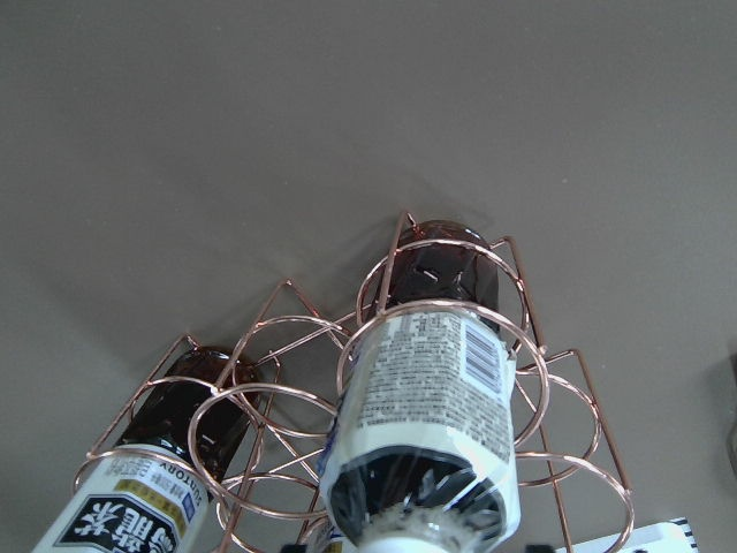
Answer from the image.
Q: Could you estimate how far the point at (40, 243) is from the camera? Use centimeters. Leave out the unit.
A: 32.8
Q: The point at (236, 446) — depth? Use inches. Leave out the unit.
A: 13.1
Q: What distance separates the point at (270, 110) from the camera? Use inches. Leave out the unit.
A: 11.0
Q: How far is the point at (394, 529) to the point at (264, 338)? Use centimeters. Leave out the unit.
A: 23.3
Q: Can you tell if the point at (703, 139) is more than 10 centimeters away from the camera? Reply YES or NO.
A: YES
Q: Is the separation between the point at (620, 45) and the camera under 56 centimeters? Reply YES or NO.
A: YES
